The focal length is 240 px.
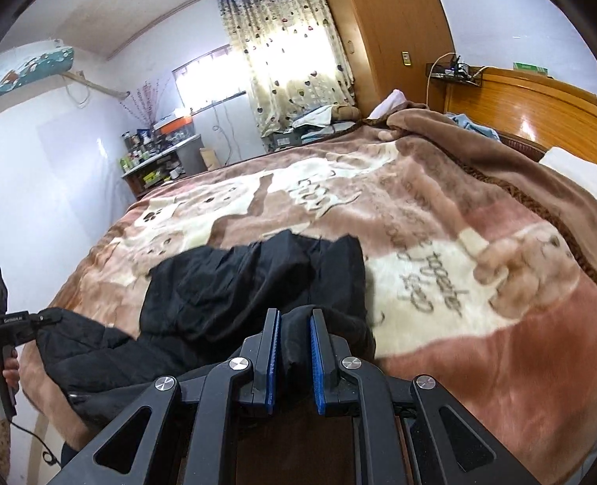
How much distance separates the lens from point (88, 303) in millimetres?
612

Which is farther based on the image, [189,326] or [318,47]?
[318,47]

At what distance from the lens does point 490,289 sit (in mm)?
321

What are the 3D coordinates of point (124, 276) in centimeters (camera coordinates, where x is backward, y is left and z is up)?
(-69.1, 61.3, -11.2)

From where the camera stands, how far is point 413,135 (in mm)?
724

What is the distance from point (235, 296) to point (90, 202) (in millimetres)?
1998

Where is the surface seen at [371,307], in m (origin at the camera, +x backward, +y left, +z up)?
(-0.394, -0.126, -0.111)

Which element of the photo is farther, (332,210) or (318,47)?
(318,47)

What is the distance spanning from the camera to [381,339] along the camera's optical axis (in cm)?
33.7

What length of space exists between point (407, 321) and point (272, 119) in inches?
76.98

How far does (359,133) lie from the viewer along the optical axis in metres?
1.184

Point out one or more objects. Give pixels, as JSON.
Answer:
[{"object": "wall air conditioner", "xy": [28, 72]}]

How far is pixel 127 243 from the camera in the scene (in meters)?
0.908

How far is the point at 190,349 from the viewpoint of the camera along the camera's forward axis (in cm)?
33.8

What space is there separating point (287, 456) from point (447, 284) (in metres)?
0.383

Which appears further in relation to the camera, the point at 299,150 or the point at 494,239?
the point at 299,150

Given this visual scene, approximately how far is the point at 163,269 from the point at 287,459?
42.0cm

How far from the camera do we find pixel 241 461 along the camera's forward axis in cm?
22.2
